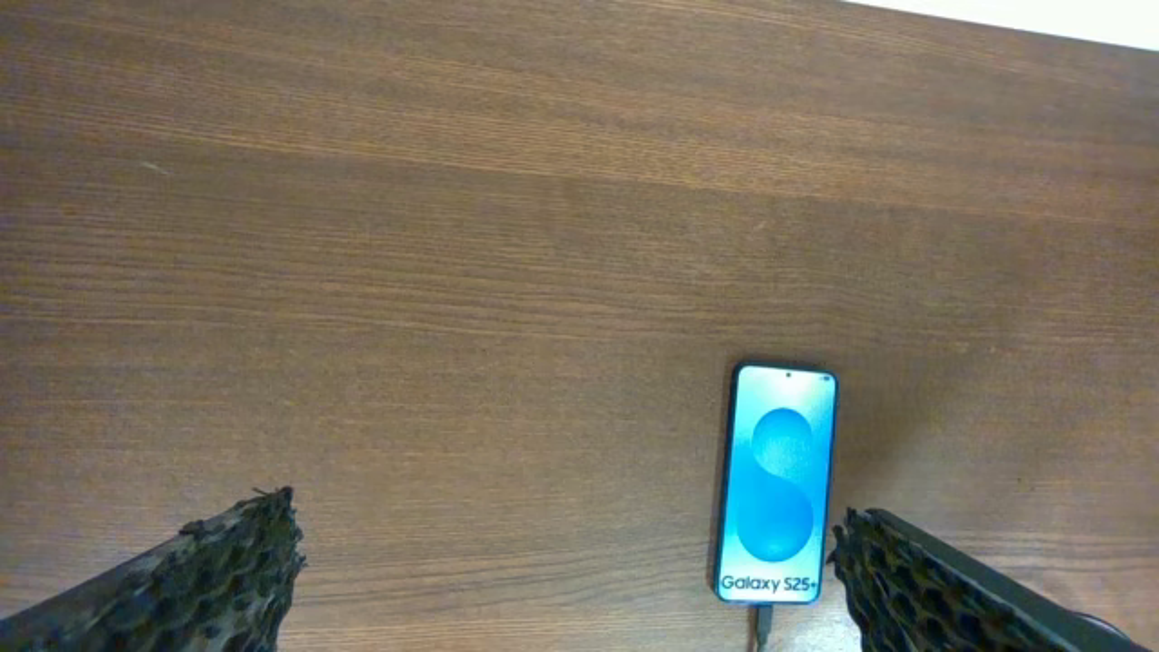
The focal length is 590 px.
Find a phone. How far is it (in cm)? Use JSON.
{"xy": [783, 404], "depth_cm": 39.7}
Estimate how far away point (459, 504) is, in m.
0.362
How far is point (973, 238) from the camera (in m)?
0.443
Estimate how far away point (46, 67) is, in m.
0.325
